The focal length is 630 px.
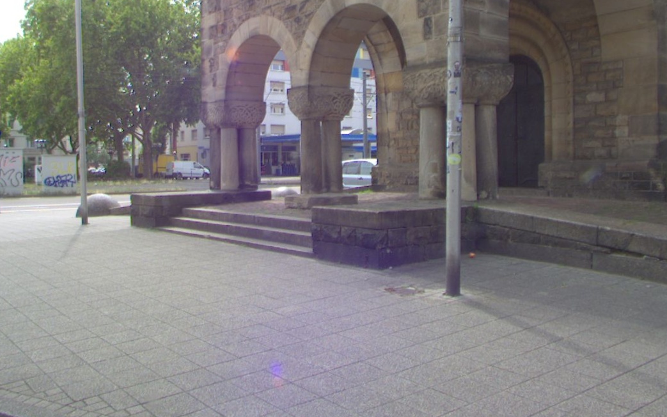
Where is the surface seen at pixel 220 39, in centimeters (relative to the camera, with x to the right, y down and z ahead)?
(-240, -346, 1299)

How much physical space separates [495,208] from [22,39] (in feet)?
261

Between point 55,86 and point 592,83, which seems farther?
point 55,86

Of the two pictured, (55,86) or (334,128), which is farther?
(55,86)

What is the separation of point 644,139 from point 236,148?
305 inches

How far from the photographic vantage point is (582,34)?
42.6 ft

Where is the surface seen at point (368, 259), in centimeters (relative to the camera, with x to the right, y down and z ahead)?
(39, 57, 757)

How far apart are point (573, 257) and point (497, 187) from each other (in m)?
1.79

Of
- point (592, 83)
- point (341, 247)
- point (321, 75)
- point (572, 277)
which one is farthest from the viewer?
point (592, 83)

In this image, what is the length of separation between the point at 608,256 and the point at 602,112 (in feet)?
21.0

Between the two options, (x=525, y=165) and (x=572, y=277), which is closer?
(x=572, y=277)

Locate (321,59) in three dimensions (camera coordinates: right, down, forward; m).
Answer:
(-0.22, -2.51, 10.92)

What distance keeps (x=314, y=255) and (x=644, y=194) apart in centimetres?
708

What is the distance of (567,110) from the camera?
13385mm

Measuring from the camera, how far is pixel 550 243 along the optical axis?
7778 mm

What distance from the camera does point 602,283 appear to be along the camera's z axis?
6897mm

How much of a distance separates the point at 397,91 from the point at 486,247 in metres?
8.84

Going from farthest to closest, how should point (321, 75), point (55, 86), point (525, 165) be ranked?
point (55, 86), point (525, 165), point (321, 75)

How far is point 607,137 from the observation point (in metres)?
12.8

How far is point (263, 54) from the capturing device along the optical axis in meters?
12.9

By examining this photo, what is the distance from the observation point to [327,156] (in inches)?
452

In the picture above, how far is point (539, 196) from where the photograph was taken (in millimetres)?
13769

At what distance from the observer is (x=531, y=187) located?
15118 mm
